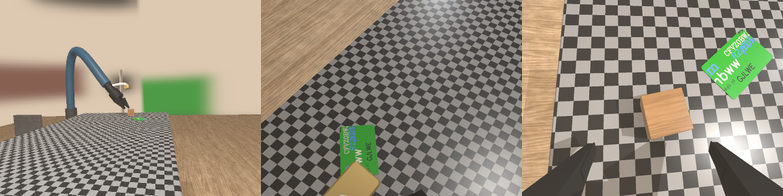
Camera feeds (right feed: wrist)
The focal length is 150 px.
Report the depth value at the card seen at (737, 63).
~0.180 metres
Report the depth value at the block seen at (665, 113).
~0.120 metres
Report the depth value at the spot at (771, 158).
~0.157 metres
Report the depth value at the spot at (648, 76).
~0.166 metres
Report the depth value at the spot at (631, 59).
~0.169 metres
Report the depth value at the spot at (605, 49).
~0.169 metres
